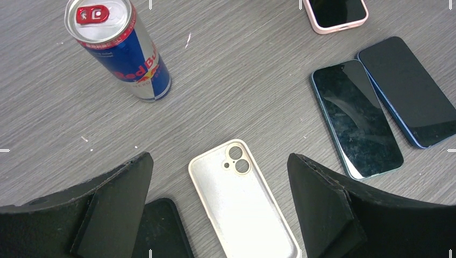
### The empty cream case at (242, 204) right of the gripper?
yes

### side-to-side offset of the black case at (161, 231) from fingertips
7.2 cm to the left

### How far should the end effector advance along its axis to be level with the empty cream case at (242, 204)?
2.5 cm

